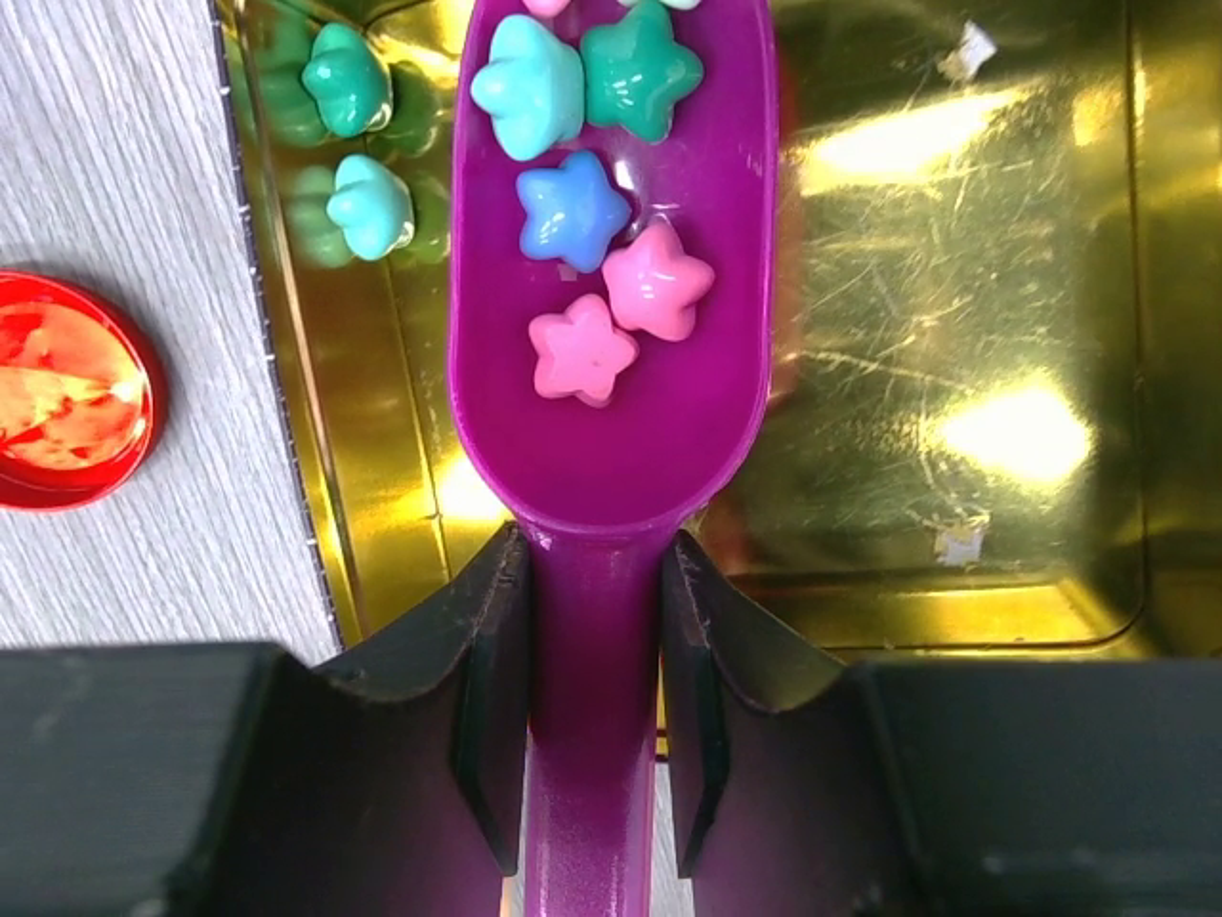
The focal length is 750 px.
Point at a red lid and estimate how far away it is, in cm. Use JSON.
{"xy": [83, 383], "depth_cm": 20.7}
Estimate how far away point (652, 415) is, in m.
0.13
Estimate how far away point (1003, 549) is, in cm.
20.8
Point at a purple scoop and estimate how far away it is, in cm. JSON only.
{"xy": [600, 482], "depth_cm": 12.5}
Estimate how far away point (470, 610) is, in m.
0.10
